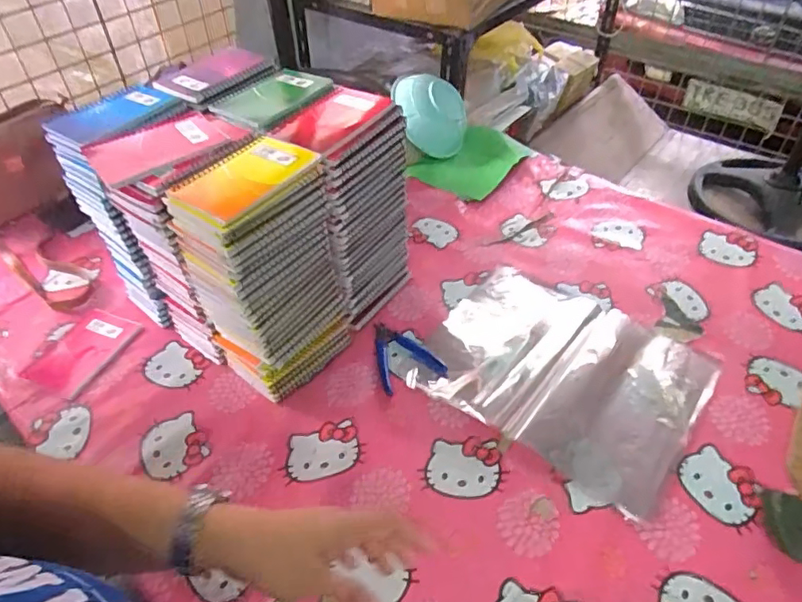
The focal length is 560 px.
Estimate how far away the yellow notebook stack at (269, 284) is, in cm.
64.6
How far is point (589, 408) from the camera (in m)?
0.701
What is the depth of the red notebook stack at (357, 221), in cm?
71.8
